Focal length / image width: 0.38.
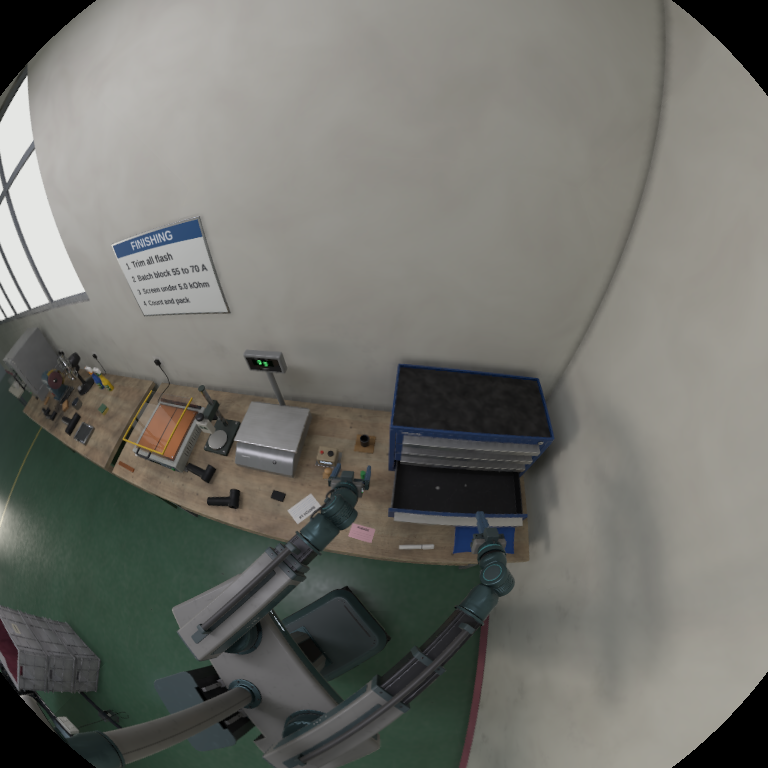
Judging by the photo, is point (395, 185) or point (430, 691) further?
point (430, 691)

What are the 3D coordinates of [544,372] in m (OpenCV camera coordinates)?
(0.689, -0.049, 1.111)

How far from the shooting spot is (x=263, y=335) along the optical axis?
1159 mm

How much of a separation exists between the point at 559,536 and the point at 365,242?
4.256ft

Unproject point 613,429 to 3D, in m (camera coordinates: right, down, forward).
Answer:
(0.736, 0.146, 0.716)

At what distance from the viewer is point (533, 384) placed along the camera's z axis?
1.09 metres

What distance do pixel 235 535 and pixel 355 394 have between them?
149.8 cm

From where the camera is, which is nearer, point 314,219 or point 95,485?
point 314,219

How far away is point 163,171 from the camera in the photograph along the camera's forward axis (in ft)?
1.96

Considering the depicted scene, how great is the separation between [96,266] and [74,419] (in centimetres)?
123.4

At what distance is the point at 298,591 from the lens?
5.025ft

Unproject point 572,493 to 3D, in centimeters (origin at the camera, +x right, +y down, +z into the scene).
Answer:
(72.3, 42.0, 89.1)

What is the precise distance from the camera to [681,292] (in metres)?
0.42

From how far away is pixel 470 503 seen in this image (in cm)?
107.9

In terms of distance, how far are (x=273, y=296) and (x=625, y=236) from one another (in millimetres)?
1259

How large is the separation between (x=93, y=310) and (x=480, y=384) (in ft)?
7.39

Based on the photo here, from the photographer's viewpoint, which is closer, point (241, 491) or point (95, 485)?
point (241, 491)

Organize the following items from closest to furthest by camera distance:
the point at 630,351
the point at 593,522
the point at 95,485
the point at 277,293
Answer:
the point at 630,351 → the point at 593,522 → the point at 277,293 → the point at 95,485

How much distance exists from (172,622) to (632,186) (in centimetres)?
337.5

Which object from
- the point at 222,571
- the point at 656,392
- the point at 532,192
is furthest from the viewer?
the point at 222,571

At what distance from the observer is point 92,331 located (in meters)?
1.27

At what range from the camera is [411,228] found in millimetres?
761

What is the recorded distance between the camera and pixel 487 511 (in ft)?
3.45
